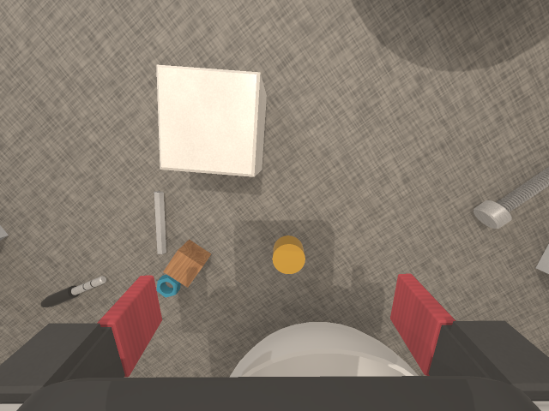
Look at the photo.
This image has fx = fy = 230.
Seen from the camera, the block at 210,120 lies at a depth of 0.12 m.
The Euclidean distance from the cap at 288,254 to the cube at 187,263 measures 0.07 m.
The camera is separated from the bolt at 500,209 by 0.16 m.
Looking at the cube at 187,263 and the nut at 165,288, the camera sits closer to the cube.
